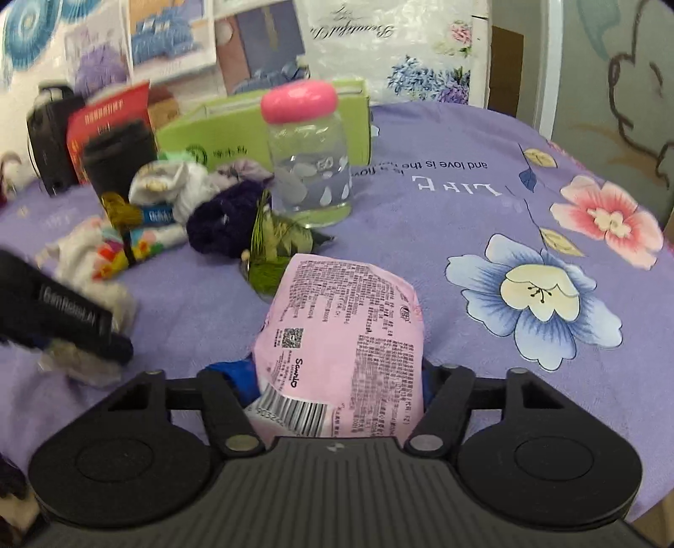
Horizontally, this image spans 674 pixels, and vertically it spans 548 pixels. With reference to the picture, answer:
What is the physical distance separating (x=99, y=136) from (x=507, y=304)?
394 mm

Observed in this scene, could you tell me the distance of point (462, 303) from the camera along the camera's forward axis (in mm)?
187

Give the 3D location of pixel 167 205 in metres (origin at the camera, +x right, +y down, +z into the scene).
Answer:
(-0.165, -0.068, 0.272)

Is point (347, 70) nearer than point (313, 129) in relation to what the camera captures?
No

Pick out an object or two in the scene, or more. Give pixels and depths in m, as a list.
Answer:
- green box (236, 131): 0.346 m
- pink lid (300, 103): 0.215 m

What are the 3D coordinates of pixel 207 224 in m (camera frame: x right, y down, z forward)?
(-0.102, -0.040, 0.232)

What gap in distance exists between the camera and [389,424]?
0.092 m

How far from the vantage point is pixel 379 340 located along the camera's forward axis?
0.111 metres

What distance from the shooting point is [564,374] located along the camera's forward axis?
13.7 centimetres

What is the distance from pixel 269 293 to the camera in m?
0.214

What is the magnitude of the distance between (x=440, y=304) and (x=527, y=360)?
6.5cm

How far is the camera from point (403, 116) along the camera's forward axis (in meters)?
0.519

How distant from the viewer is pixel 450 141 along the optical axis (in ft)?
1.394

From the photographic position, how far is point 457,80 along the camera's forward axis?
492 millimetres

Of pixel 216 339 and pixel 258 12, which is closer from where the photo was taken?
pixel 216 339

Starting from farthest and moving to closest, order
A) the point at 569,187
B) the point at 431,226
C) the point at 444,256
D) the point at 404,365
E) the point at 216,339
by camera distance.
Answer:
the point at 569,187, the point at 431,226, the point at 444,256, the point at 216,339, the point at 404,365

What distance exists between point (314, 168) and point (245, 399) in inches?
8.03

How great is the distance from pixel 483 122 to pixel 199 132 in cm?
46.0
